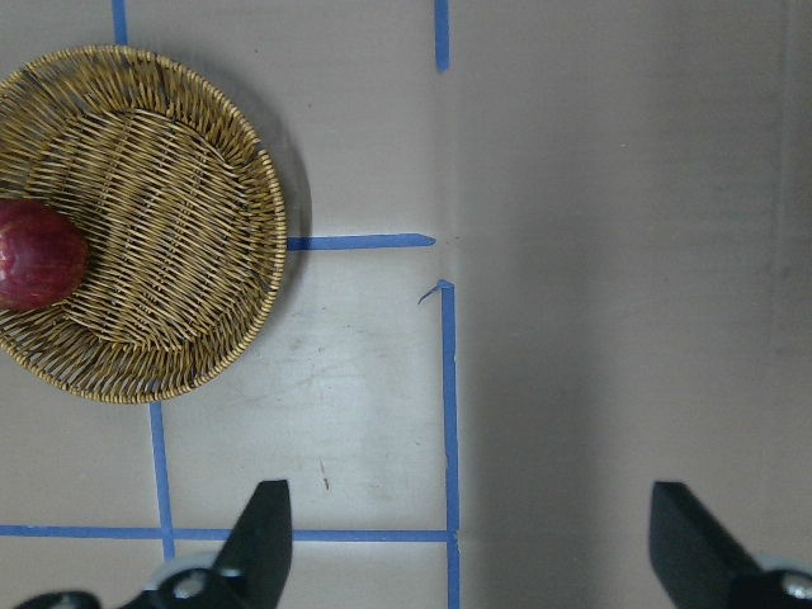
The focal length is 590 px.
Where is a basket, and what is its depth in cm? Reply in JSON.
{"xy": [117, 136], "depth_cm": 43.0}
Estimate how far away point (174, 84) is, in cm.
40.4
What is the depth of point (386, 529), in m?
0.47
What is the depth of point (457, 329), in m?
0.44
